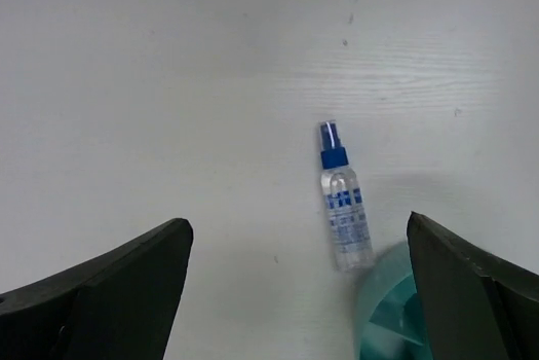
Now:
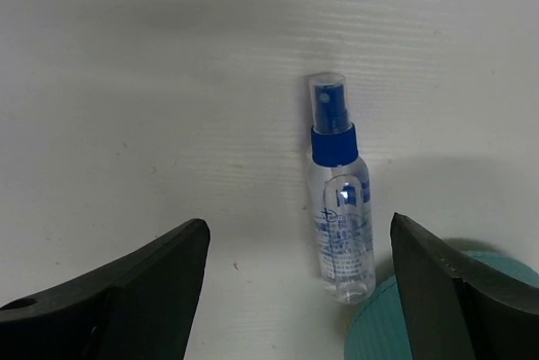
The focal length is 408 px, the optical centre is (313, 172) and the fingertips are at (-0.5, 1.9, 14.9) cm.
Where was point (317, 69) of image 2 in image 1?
[323, 120]
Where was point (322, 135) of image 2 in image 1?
[327, 150]
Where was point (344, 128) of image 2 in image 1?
[338, 146]
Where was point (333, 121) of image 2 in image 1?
[332, 142]
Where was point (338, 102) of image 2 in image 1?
[334, 132]
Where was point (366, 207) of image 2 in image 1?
[358, 206]
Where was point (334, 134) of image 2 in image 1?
[333, 149]
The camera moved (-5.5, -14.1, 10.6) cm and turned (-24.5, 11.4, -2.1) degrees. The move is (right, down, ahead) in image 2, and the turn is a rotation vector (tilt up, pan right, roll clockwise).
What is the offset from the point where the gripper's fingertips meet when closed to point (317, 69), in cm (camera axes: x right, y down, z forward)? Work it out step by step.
Same point in image 1: (323, 120)
Lens distortion: small
Without the rotation = (323, 120) rotated by (24.5, -11.4, 2.1) degrees = (240, -85)
Disparity in y = -85 - 69 = -154 px
Pixels from centre = -85 - 172 = -257 px
Depth = (focal length * move down - pixels from centre * move ahead) / disparity = (408 * (-14.1) - (-257) * 10.6) / (-154) = (-5752.8 - (-2724.2)) / (-154) = -3028.6 / (-154) = 19.7 cm
Right of the camera = (x - centre x) * depth / focal length = (317 - 313) * 19.7 / 408 = 0.2 cm
Down from the camera = (y - centre y) * depth / focal length = (69 - 172) * 19.7 / 408 = -5.0 cm
Offset = (right, down, depth) - fingertips = (0.2, -5.0, 19.7) - (-0.5, 1.9, 14.9) = (0.7, -6.9, 4.8) cm
Is that point where the fingertips would close? no
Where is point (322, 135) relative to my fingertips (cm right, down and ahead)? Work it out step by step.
Same point in image 1: (327, 150)
Lens distortion: small
Without the rotation = (327, 150) rotated by (24.5, -11.4, 2.1) degrees = (245, -45)
Disparity in y = -45 - 135 = -180 px
Pixels from centre = -45 - 172 = -217 px
Depth = (focal length * move down - pixels from centre * move ahead) / disparity = (408 * (-14.1) - (-217) * 10.6) / (-180) = (-5752.8 - (-2300.2)) / (-180) = -3452.6 / (-180) = 19.2 cm
Right of the camera = (x - centre x) * depth / focal length = (322 - 313) * 19.2 / 408 = 0.4 cm
Down from the camera = (y - centre y) * depth / focal length = (135 - 172) * 19.2 / 408 = -1.7 cm
Offset = (right, down, depth) - fingertips = (0.4, -1.7, 19.2) - (-0.5, 1.9, 14.9) = (0.9, -3.6, 4.3) cm
Is that point where the fingertips would close? no
